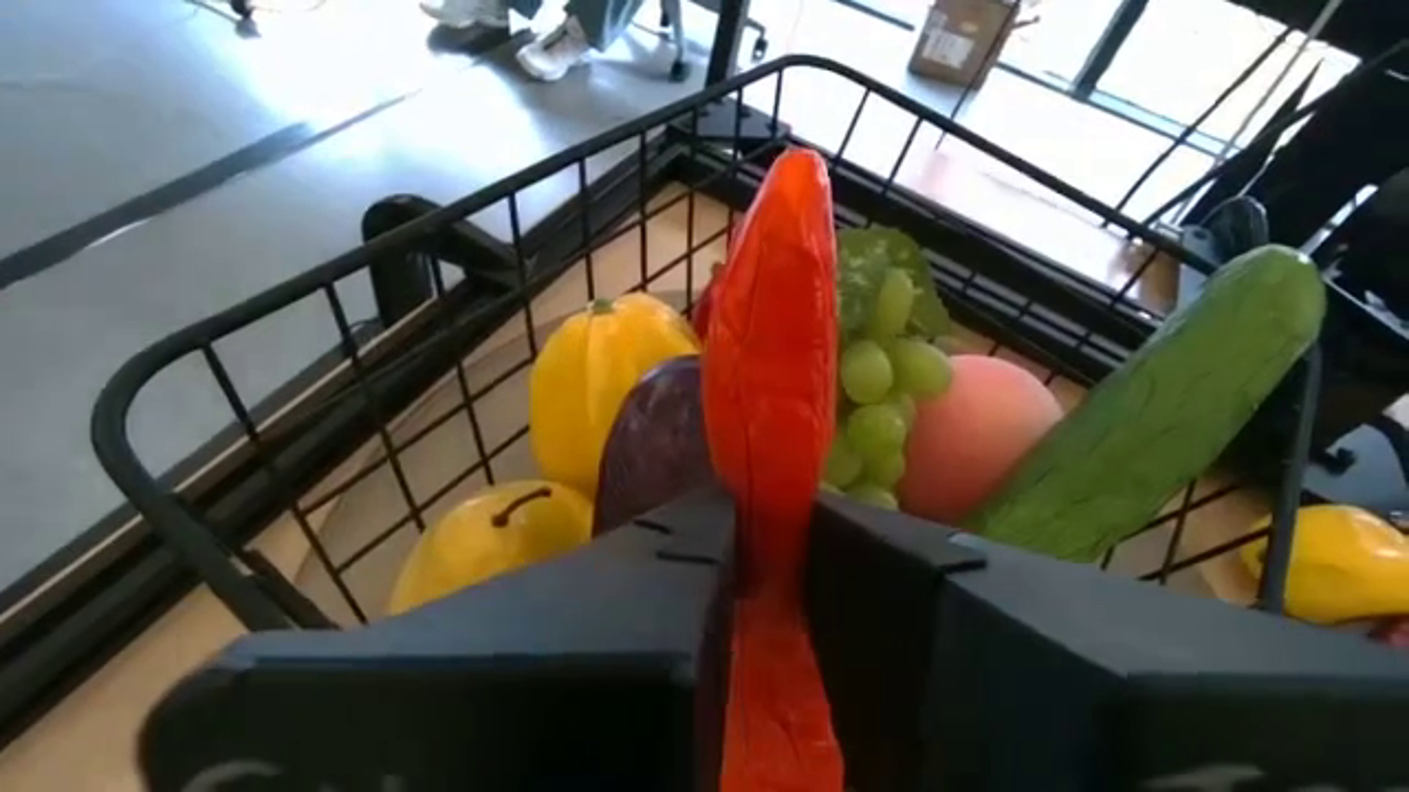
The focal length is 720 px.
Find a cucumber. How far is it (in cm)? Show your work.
Location: (1141, 436)
Endpoints: (1117, 373), (1208, 468)
Size in the image = sqrt((1208 - 1117)^2 + (468 - 373)^2) = 132 px
Real size: about 4.0 cm
Depth = focal length * real size / size in the image = 720 * 4.0 / 132 = 21.8 cm
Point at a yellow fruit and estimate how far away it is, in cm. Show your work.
Location: (628, 333)
Endpoints: (537, 463), (656, 299)
Size in the image = sqrt((656 - 537)^2 + (463 - 299)^2) = 203 px
Real size: about 6.8 cm
Depth = focal length * real size / size in the image = 720 * 6.8 / 203 = 24.1 cm
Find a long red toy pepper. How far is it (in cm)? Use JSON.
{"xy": [771, 353], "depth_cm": 10.4}
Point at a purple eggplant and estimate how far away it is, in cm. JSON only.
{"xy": [657, 469], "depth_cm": 12.9}
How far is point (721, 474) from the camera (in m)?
0.11
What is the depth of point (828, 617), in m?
0.10
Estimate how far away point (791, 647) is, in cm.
10.8
